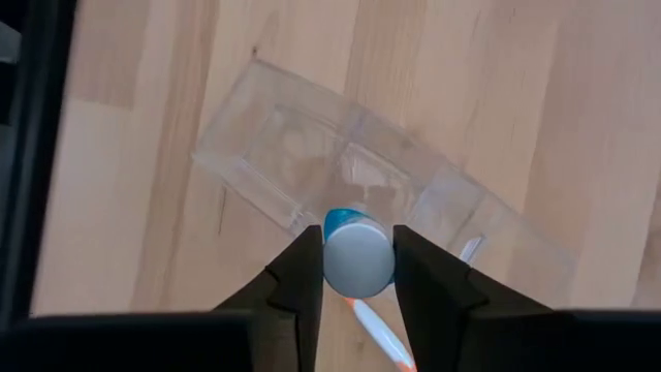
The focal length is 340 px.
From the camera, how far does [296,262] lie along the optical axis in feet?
0.25

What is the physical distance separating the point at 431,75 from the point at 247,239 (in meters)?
0.17

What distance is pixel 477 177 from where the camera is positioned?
23.5 centimetres

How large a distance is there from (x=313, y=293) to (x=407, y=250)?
0.03 metres

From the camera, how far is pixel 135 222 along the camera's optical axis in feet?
0.76

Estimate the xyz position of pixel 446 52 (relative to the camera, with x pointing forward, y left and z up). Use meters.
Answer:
(0.232, -0.082, 0.091)

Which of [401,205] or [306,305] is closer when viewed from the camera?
[306,305]

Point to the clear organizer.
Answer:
(309, 155)

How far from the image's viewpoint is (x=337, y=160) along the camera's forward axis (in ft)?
0.76

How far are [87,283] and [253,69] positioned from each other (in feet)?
0.62

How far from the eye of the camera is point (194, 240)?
23.2 centimetres

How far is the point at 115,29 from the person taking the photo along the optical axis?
22.6 cm

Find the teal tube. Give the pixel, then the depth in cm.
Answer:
[357, 251], 9.9 cm

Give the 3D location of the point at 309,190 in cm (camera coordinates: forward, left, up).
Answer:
(23.3, 1.4, -0.5)

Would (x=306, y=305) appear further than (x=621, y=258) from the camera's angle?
No

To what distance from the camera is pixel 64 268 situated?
0.23 metres

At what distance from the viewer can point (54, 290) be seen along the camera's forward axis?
9.12 inches

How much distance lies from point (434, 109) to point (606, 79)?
0.12 meters

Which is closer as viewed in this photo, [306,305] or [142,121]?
[306,305]
